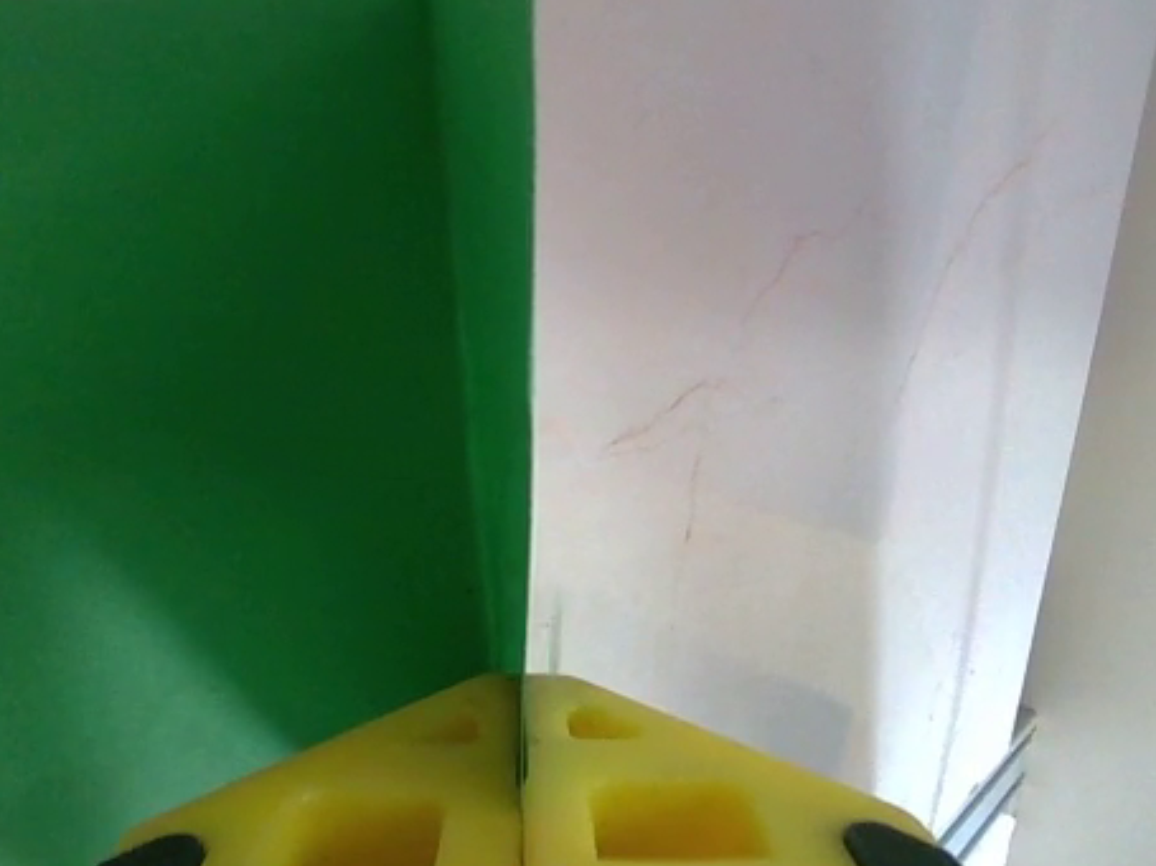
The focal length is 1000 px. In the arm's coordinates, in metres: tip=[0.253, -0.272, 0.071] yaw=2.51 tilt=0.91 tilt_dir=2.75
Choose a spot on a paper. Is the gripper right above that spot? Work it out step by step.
Paper: pixel (128, 356)
Going straight down, the gripper lands at: (196, 568)
Gap right in the image: about -0.005 m
Gap up in the image: about 0.029 m
Image right, in the arm's axes = (cos(yaw), sin(yaw)) = (cos(2.51), sin(2.51)) = (-0.807, 0.590)
Image up, in the arm's axes = (-sin(yaw), cos(yaw)) = (-0.590, -0.807)
Move = gap right * image right + gap up * image up = -0.005 * (-0.807, 0.590) + 0.029 * (-0.590, -0.807) = (-0.013, -0.026) m
Goal = tip + move = (0.253, -0.272) + (-0.013, -0.026) = (0.240, -0.298) m
Length of the move = sqrt((-0.013)^2 + (-0.026)^2) = 0.029 m
Lined up (within 0.02 m)? 0.029 >= 0.02, so no
